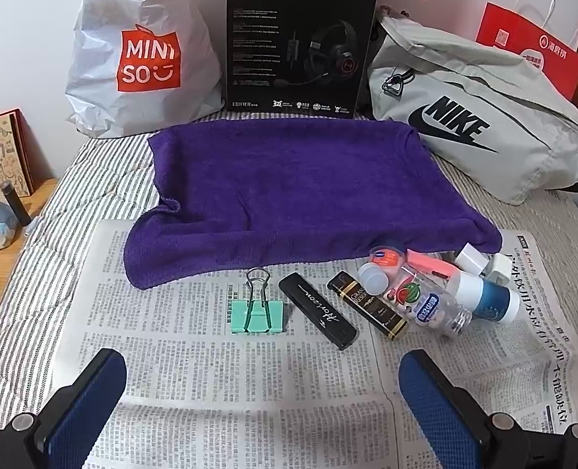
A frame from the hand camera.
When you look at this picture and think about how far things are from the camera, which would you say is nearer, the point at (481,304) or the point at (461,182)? point at (481,304)
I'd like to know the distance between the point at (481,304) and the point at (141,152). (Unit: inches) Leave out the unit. 17.6
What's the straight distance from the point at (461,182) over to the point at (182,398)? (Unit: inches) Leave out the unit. 17.8
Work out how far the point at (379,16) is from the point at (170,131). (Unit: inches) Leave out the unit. 14.4
